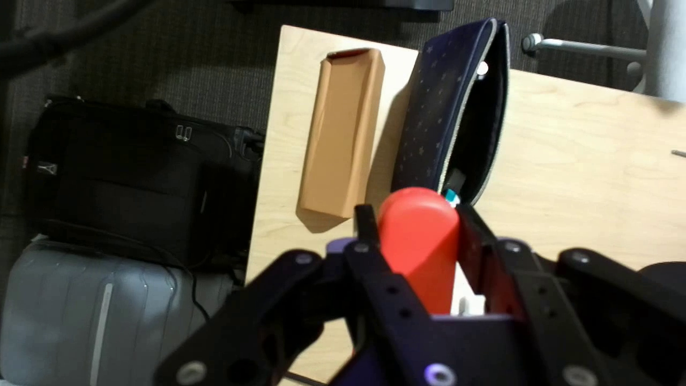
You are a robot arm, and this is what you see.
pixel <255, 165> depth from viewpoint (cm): 99
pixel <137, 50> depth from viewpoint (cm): 110
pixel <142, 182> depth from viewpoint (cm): 90
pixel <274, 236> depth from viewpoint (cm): 43
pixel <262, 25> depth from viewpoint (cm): 114
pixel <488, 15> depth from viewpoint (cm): 123
